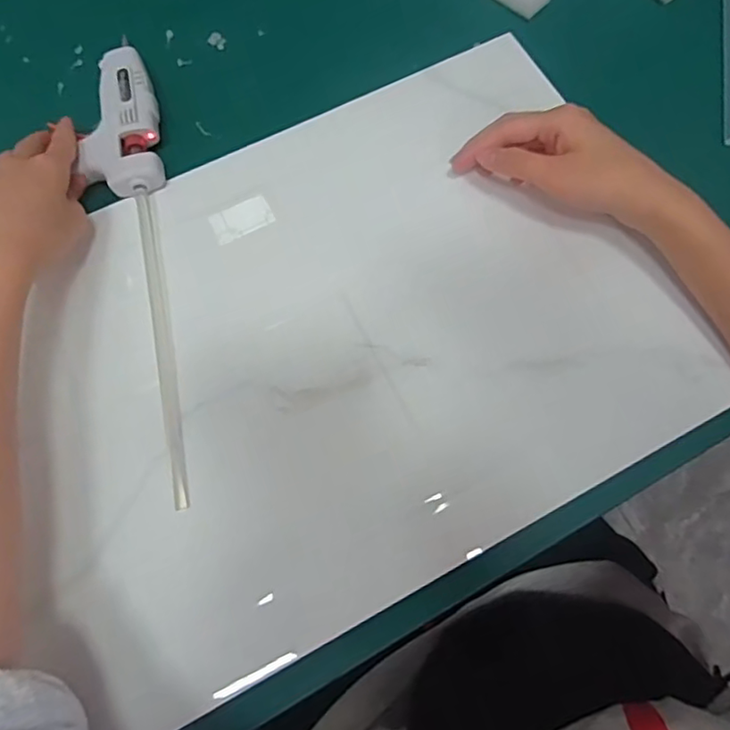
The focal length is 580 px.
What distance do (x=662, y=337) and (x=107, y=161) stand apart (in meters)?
0.37

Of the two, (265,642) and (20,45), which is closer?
(265,642)

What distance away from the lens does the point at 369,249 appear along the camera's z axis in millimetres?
374

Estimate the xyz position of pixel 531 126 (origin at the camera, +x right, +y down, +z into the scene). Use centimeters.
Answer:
(10.1, -14.5, 34.2)

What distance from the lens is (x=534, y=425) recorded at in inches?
13.72

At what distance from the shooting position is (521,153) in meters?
0.34

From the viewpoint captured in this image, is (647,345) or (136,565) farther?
(647,345)

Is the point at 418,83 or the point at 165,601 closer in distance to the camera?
the point at 165,601

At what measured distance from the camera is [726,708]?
33.6cm

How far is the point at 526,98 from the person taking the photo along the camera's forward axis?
1.282 ft

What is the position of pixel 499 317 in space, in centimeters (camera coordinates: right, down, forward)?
(8.3, -3.1, 36.1)

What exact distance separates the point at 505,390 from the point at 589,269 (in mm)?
97

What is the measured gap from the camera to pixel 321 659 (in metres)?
0.33

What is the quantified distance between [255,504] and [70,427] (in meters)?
0.12

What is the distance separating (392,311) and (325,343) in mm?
46

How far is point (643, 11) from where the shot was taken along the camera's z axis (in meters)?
0.44

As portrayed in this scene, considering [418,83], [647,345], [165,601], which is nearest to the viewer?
[165,601]

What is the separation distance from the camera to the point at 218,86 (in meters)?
0.41

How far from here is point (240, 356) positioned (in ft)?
1.17

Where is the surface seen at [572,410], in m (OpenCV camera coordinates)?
(0.121, 0.025, 0.349)

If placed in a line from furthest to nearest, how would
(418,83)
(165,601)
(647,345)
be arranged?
(418,83) → (647,345) → (165,601)

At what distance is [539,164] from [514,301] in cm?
8.3

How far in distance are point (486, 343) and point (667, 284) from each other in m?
0.12
